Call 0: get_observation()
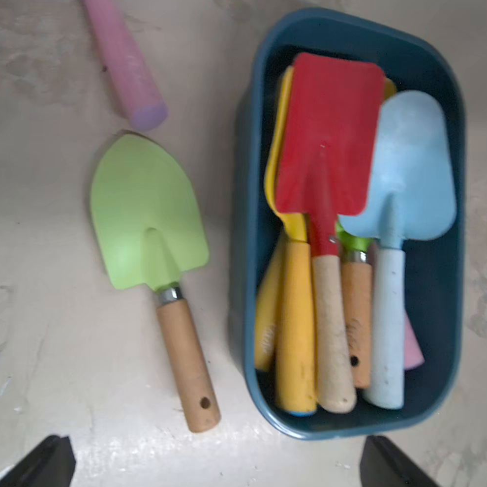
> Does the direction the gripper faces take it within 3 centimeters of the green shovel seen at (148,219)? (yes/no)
no
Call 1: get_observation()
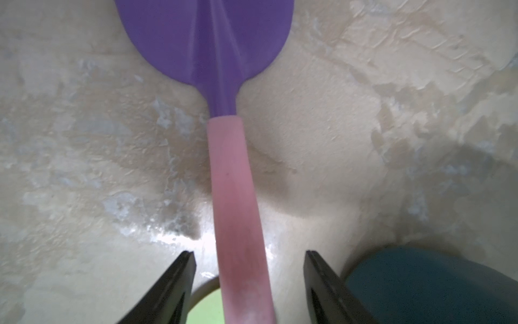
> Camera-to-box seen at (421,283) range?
9 centimeters
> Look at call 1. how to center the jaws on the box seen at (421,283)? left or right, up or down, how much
9 centimeters to the right, 1 centimeter down
